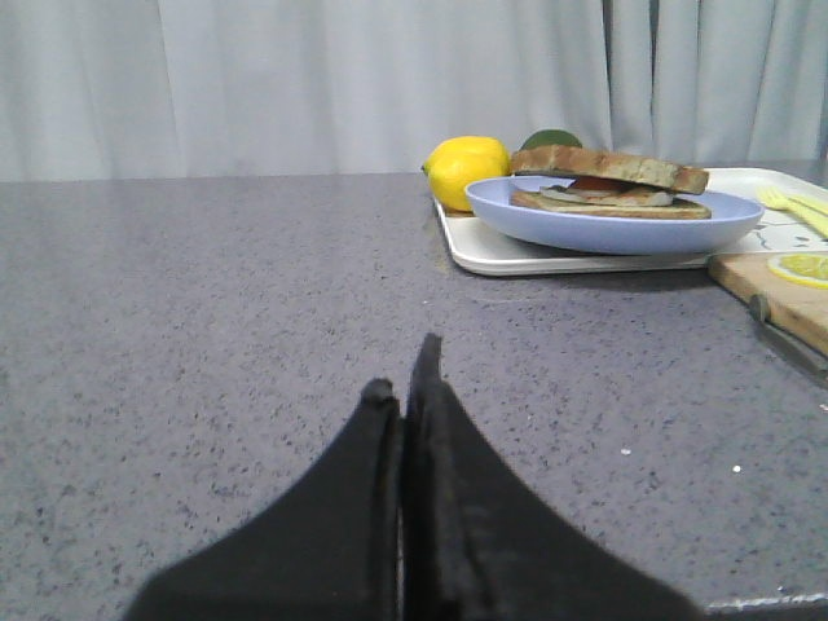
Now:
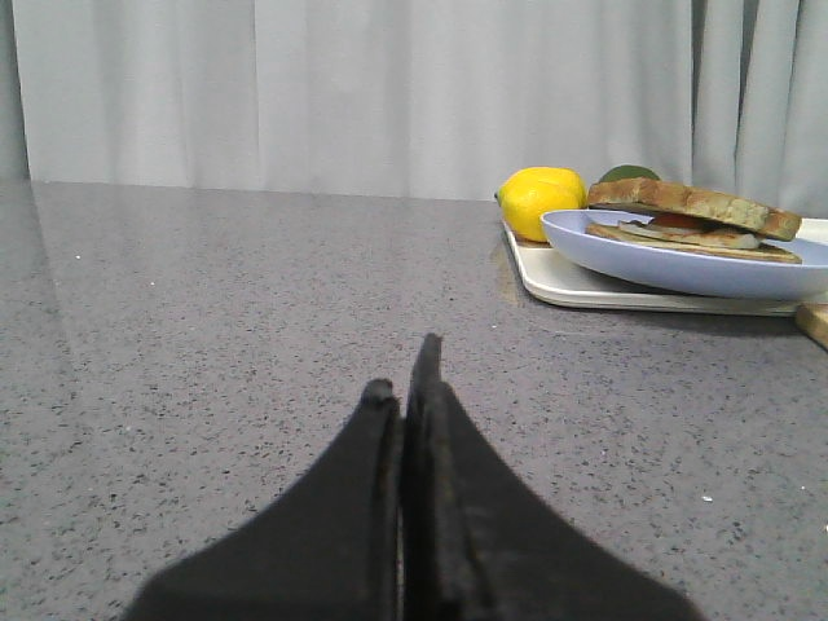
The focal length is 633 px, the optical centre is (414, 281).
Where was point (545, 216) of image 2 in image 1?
[469, 188]
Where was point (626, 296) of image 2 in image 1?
[550, 261]
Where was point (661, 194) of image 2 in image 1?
[576, 160]
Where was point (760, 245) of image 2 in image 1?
[673, 200]
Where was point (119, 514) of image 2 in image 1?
[47, 527]
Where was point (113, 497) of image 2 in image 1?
[40, 511]
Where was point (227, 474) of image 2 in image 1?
[157, 476]
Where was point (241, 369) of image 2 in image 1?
[169, 368]
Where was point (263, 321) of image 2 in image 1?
[190, 317]
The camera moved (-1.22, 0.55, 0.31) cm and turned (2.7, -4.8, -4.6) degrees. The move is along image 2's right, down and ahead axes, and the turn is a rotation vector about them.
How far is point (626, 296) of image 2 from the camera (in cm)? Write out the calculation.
In image 1: (550, 261)
Lens distortion: small
With the camera's turn undone = (550, 261) rotated by (-2.7, 4.8, 4.6) degrees = (607, 304)
Shift in x = 607 - 626 = -19 px
Pixels from centre = 607 - 414 = 193 px
Depth = (focal length * move right - pixels from centre * move ahead) / shift = (633 * (-1.22) - 193 * 0.31) / (-19) = (-772.26 - 59.83) / (-19) = -832.09 / (-19) = 43.8 cm
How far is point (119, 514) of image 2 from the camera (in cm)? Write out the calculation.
In image 1: (47, 527)
Lens distortion: small
With the camera's turn undone = (47, 527) rotated by (-2.7, 4.8, 4.6) degrees = (90, 522)
Shift in x = 90 - 119 = -29 px
Pixels from centre = 90 - 414 = -324 px
Depth = (focal length * move right - pixels from centre * move ahead) / shift = (633 * (-1.22) - (-324) * 0.31) / (-29) = (-772.26 - (-100.44)) / (-29) = -671.82 / (-29) = 23.2 cm
